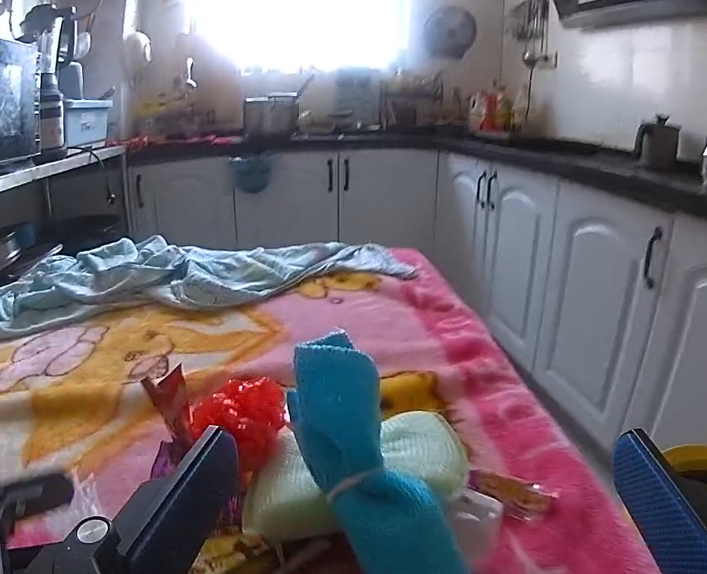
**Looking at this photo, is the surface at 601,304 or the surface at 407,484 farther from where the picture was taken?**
surface at 601,304

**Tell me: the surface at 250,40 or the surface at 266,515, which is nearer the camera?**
surface at 266,515

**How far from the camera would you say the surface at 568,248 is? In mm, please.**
1079

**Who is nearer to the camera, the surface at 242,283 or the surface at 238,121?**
surface at 242,283

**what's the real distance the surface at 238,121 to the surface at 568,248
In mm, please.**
1655

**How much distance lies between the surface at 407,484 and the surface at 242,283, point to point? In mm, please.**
541

